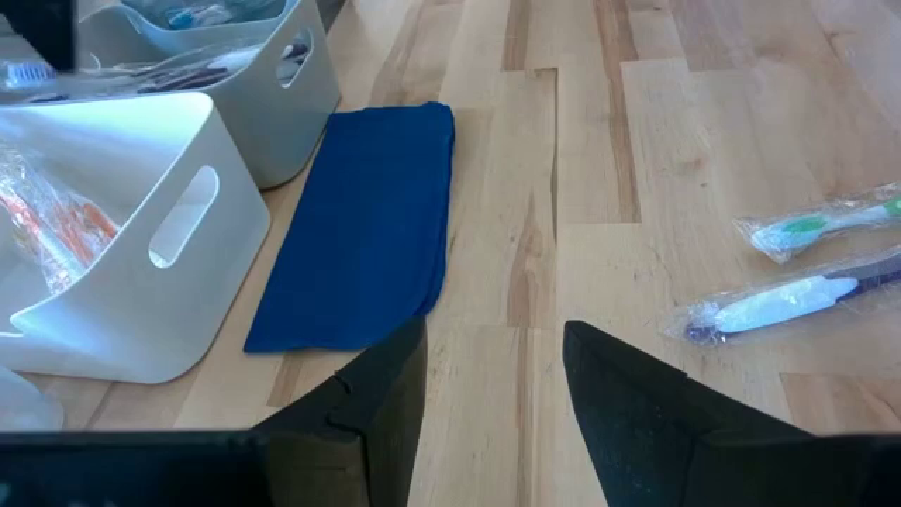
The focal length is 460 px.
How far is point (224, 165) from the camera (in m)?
0.236
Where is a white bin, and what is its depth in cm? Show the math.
Pixel: (138, 149)
Edges: (134, 97), (134, 380)
Apparent size = 380 - 97 = 283 px
True size ≈ 15.2 cm
Depth = focal length * true size / apparent size = 460 * 15.2 / 283 = 24.7 cm
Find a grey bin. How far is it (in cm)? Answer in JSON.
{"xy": [273, 113], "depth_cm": 27.7}
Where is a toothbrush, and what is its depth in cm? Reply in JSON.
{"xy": [786, 237], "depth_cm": 20.3}
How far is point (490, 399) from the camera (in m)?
0.194
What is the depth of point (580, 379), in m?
0.095
